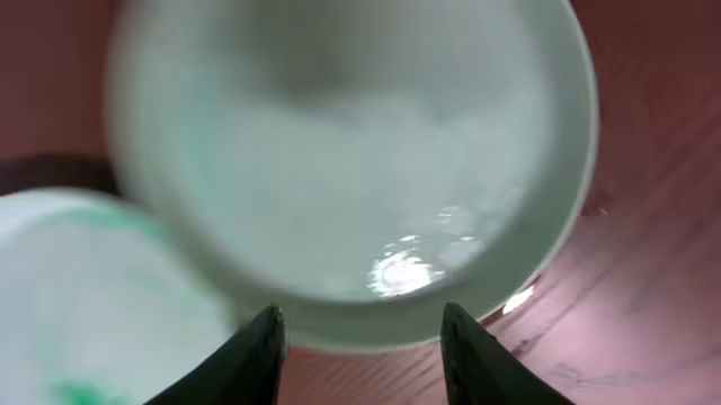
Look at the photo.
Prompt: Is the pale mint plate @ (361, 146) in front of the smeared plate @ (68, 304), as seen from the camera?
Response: yes

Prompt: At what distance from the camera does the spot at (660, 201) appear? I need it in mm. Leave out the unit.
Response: 156

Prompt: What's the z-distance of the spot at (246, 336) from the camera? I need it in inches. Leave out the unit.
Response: 2.9

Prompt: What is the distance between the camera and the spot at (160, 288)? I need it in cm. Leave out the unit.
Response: 19.9

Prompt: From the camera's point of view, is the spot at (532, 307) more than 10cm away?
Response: yes

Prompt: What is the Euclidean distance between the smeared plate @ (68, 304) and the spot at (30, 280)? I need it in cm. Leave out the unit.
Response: 2.3

